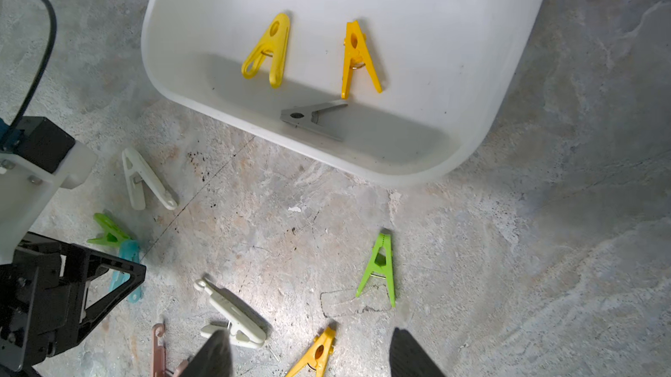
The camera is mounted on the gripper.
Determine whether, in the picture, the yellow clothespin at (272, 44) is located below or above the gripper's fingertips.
above
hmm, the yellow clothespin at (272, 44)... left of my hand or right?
left
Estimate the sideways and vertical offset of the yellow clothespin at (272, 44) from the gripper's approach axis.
2.9 cm to the left, 7.8 cm up
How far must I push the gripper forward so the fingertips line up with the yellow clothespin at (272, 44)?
around 20.3 cm
